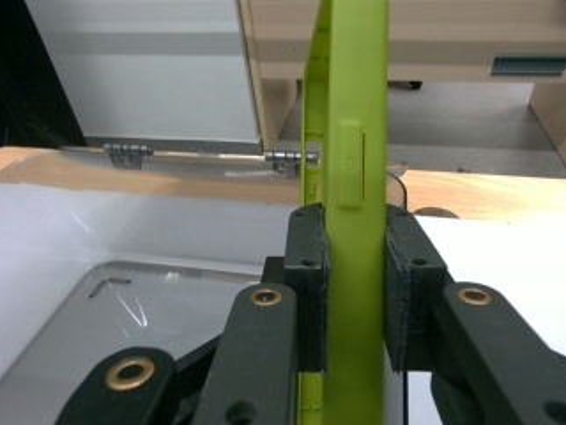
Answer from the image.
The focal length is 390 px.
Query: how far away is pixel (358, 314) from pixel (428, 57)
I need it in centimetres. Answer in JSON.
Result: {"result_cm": 130.4}
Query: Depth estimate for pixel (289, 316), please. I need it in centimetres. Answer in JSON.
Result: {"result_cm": 6.4}
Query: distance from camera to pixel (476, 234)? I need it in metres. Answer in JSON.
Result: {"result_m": 0.290}
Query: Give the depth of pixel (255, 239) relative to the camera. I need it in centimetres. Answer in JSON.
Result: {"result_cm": 27.2}
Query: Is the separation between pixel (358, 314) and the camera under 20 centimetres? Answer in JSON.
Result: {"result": true}
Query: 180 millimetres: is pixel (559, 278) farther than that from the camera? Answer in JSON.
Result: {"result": true}
